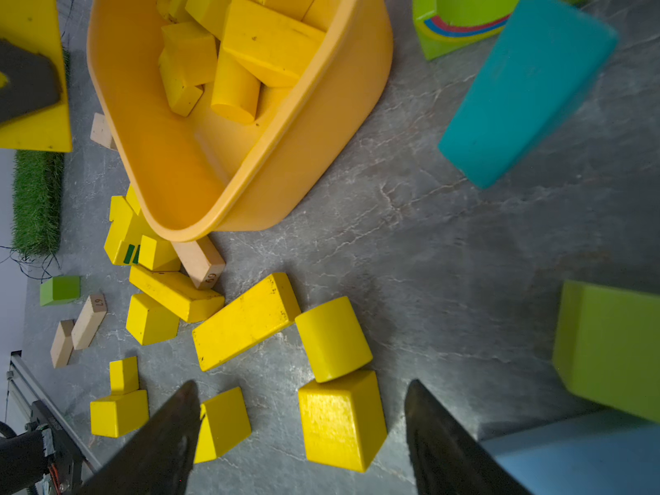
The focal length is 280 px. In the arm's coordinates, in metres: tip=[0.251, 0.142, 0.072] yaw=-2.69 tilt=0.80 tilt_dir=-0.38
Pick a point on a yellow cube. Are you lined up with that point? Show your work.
Yellow cube: pixel (119, 413)
Going straight down, the gripper lands at: (345, 369)
Error right in the picture ≈ -0.223 m
Error up in the picture ≈ -0.079 m
Picture right, in the arm's axes = (cos(yaw), sin(yaw)) = (cos(-2.69), sin(-2.69)) = (-0.900, -0.436)
Picture up, in the arm's axes = (-sin(yaw), cos(yaw)) = (0.436, -0.900)
Move = error right × picture right + error up × picture up = -0.223 × (-0.900, -0.436) + (-0.079) × (0.436, -0.900) = (0.166, 0.168) m
Goal = tip + move = (0.251, 0.142) + (0.166, 0.168) = (0.417, 0.310) m
Distance to move = √(0.166² + 0.168²) = 0.236 m
Lined up (within 0.02 m)? 0.236 ≥ 0.02, so no
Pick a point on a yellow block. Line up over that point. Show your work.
Yellow block: pixel (265, 310)
Going straight down, the gripper lands at: (345, 369)
Error right in the picture ≈ -0.058 m
Error up in the picture ≈ 0.018 m
Picture right, in the arm's axes = (cos(yaw), sin(yaw)) = (cos(-2.69), sin(-2.69)) = (-0.900, -0.436)
Picture up, in the arm's axes = (-sin(yaw), cos(yaw)) = (0.436, -0.900)
Move = error right × picture right + error up × picture up = -0.058 × (-0.900, -0.436) + 0.018 × (0.436, -0.900) = (0.060, 0.009) m
Goal = tip + move = (0.251, 0.142) + (0.060, 0.009) = (0.311, 0.151) m
Distance to move = √(0.060² + 0.009²) = 0.061 m
Already lined up (within 0.02 m)? 0.061 ≥ 0.02, so no
